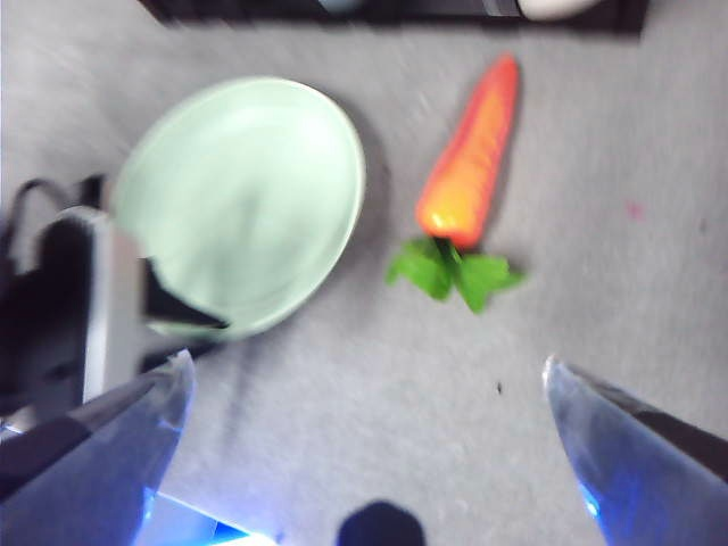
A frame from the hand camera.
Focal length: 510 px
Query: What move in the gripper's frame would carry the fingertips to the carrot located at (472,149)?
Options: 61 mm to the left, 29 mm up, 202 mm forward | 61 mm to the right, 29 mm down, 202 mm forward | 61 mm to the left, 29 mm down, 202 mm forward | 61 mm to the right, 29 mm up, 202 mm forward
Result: 61 mm to the right, 29 mm up, 202 mm forward
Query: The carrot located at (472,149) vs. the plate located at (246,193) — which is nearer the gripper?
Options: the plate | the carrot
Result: the carrot
